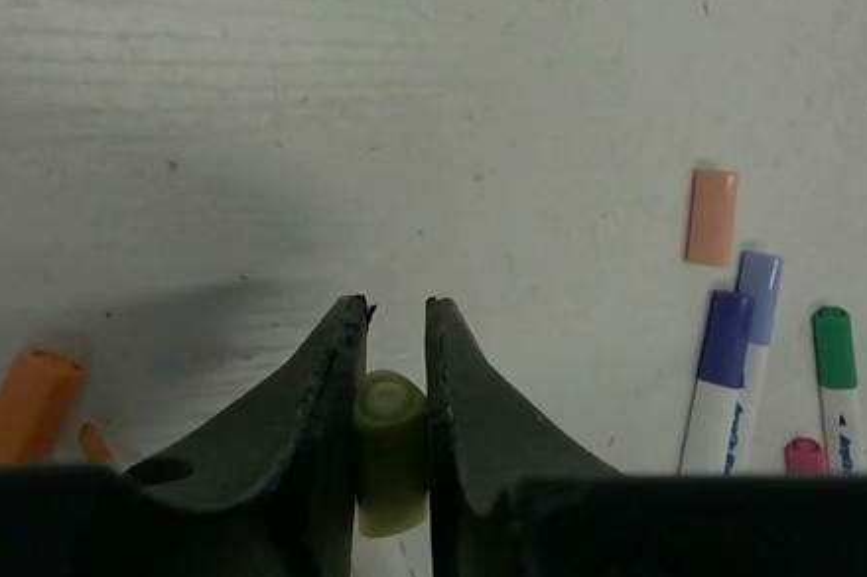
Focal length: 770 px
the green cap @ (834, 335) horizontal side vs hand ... right
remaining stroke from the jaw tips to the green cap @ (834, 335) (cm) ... 6.8
